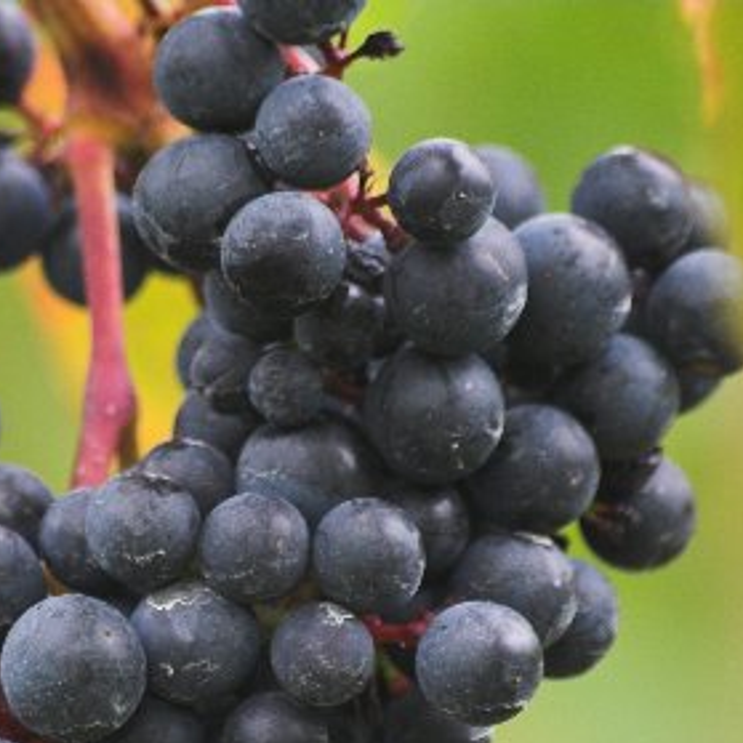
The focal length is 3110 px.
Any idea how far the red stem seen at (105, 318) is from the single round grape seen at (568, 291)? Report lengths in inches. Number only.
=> 2.2
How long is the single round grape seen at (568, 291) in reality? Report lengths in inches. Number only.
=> 0.6
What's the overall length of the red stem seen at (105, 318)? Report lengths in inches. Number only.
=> 1.4
